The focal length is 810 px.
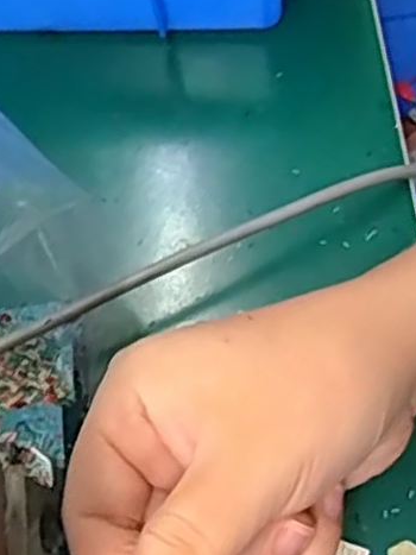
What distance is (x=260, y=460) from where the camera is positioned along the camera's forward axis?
21.4 centimetres

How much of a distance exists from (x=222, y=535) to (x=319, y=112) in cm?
25.3

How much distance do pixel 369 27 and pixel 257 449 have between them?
0.812 ft

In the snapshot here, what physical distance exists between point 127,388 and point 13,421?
0.080 m

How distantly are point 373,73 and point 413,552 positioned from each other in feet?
0.698

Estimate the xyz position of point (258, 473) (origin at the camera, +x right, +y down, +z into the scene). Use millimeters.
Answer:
(13, 51, 213)

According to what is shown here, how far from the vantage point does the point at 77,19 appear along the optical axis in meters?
0.383

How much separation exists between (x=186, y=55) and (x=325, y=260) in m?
0.138

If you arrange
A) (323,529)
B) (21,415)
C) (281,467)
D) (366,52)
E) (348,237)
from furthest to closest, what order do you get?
1. (366,52)
2. (348,237)
3. (21,415)
4. (323,529)
5. (281,467)

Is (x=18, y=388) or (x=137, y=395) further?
(x=18, y=388)

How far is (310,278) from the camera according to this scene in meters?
0.350

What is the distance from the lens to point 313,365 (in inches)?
8.90

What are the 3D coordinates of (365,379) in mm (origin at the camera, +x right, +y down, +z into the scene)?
(44, 29, 228)

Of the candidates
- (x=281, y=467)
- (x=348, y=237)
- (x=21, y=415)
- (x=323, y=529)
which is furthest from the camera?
(x=348, y=237)

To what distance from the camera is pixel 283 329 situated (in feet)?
0.772

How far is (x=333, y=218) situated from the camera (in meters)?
0.347

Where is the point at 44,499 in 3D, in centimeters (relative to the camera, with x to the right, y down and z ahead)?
(-5.0, 6.8, 25.5)

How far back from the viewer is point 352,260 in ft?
1.127

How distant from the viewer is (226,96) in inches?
16.64

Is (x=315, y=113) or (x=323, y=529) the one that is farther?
(x=315, y=113)

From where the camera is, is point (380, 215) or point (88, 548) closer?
point (88, 548)

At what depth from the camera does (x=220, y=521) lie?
20.7 centimetres
